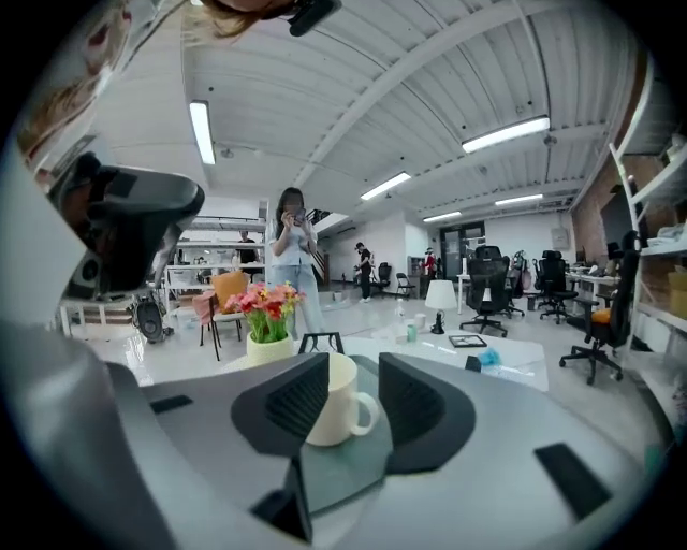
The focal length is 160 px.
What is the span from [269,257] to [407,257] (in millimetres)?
3892

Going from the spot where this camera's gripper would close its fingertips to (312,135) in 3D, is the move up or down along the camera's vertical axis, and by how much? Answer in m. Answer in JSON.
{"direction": "up", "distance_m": 2.172}

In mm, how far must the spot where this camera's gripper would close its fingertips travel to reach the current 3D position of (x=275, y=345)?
233

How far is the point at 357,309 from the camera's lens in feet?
12.530

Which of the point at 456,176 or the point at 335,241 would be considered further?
the point at 335,241

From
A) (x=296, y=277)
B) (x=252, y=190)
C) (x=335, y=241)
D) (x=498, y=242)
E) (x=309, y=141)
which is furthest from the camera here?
(x=335, y=241)

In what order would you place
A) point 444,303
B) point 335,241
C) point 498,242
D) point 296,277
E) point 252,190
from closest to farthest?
point 444,303, point 296,277, point 252,190, point 498,242, point 335,241

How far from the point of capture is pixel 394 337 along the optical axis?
89.9 centimetres

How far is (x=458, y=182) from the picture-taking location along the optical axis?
315.3 cm

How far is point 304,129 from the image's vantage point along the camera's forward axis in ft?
6.160

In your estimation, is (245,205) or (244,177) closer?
(244,177)

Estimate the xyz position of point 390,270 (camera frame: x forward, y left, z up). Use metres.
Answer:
(5.274, -1.391, 0.115)

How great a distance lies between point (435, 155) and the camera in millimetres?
2343

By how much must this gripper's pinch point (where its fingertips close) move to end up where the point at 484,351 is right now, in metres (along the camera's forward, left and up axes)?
(0.574, -0.752, -0.375)

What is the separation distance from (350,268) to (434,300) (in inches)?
211.29

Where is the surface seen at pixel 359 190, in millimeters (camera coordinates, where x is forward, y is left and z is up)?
(3887, -277, 2129)

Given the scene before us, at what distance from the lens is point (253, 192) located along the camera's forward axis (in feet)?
11.116

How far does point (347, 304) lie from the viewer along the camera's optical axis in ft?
14.287

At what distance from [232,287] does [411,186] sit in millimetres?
3989

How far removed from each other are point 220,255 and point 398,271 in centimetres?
480.4

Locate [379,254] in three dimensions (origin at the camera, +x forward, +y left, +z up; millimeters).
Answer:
(5530, -1082, 679)

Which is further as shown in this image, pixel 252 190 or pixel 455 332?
pixel 252 190

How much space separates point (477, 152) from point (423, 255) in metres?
3.699

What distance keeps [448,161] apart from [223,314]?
4.291 meters

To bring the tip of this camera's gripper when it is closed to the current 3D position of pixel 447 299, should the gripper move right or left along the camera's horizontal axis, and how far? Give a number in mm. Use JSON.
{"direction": "right", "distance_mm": 643}

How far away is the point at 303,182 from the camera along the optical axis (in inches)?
122.05

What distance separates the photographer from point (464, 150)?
206.8 cm
